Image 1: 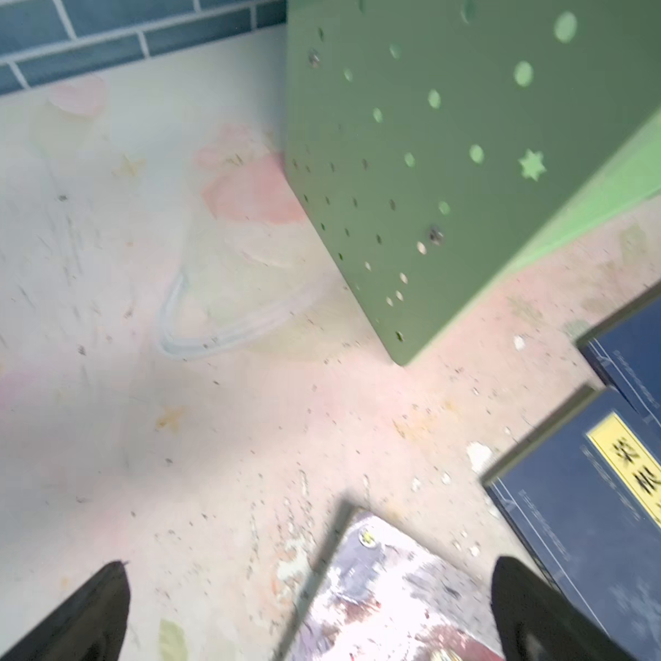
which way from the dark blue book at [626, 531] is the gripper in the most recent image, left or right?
left
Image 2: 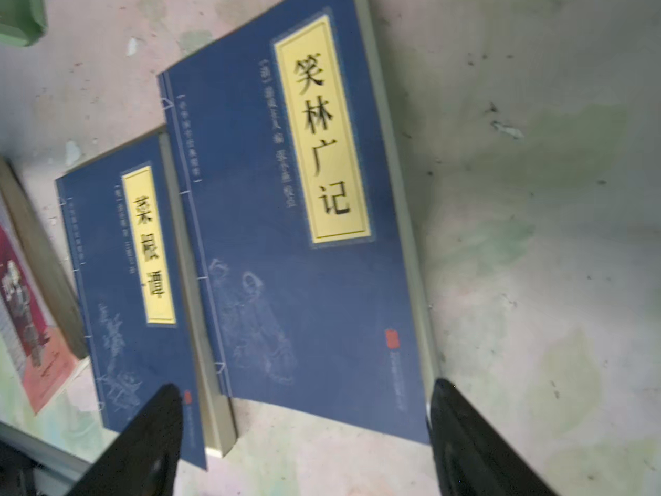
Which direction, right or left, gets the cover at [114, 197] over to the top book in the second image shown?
right
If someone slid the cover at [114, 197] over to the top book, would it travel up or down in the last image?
up
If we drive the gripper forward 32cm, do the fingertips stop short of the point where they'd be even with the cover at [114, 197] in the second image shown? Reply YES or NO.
NO
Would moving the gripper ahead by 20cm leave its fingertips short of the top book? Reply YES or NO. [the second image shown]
NO
